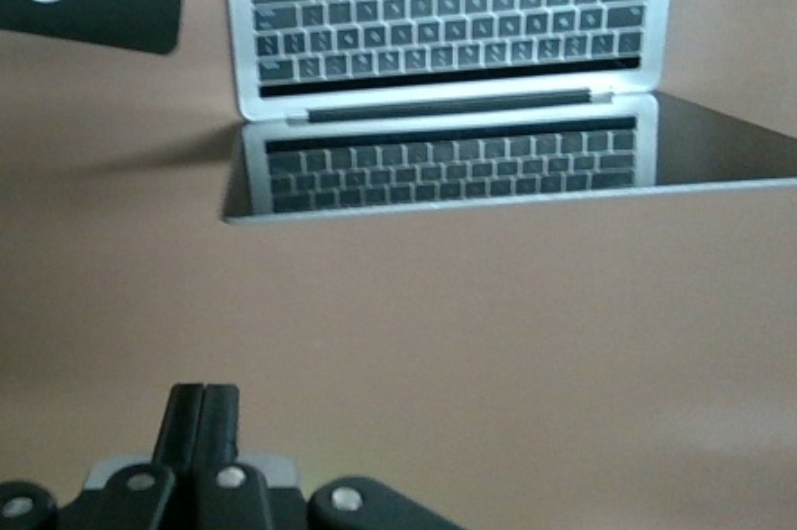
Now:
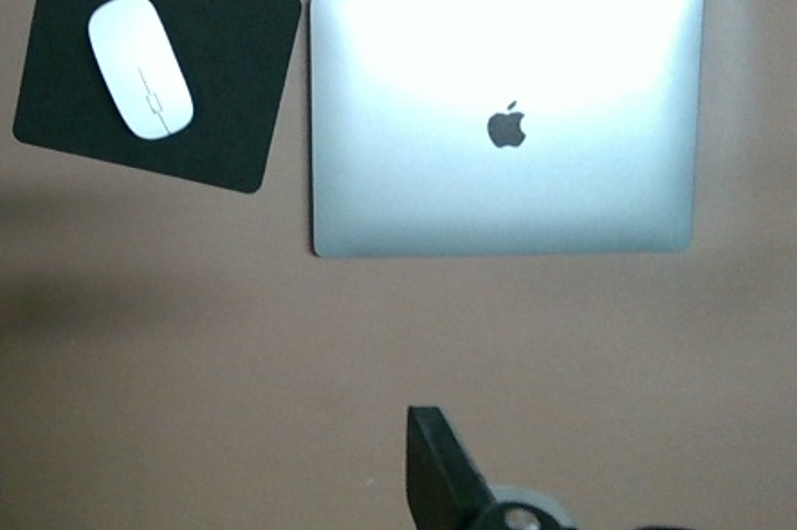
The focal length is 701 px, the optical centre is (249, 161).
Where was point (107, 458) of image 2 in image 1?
[50, 336]
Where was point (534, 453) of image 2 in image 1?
[487, 307]
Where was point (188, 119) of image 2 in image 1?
out of view
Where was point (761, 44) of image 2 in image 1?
out of view
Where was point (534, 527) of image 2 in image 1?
on the gripper
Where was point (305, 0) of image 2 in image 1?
out of view
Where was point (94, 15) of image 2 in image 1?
out of view
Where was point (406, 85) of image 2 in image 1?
out of view
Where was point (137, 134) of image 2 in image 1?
out of view
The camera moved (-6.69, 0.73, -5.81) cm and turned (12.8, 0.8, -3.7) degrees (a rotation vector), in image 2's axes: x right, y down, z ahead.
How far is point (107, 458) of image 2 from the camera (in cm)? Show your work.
In image 1: (50, 336)
Lens distortion: small
With the camera's turn undone = (50, 336) rotated by (-12.8, -0.8, 3.7) degrees = (5, 501)
Parallax in x = 5 - 107 = -102 px
Pixels from centre = 5 - 249 = -244 px
Depth = (focal length * move right - pixels from centre * move ahead) / parallax = (701 * (-6.69) - (-244) * (-5.81)) / (-102) = (-4689.69 - 1417.64) / (-102) = -6107.33 / (-102) = 59.9 cm
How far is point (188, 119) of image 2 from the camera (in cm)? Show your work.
In image 1: out of view, so can't triangulate
Depth by eye ~ 54.4 cm
